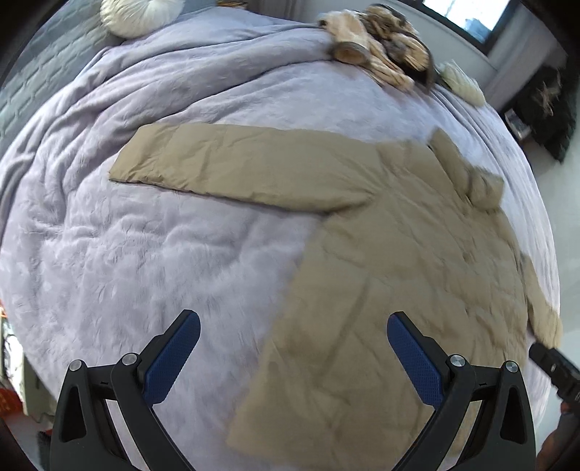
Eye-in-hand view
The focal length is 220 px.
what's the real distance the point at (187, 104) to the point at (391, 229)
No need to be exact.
0.45 m
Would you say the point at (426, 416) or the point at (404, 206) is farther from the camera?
the point at (404, 206)
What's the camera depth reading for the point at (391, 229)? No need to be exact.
0.27 m
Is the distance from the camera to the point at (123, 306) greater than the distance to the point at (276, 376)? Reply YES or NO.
YES
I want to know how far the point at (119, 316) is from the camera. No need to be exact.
0.21 m
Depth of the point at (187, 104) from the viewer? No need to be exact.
0.36 m
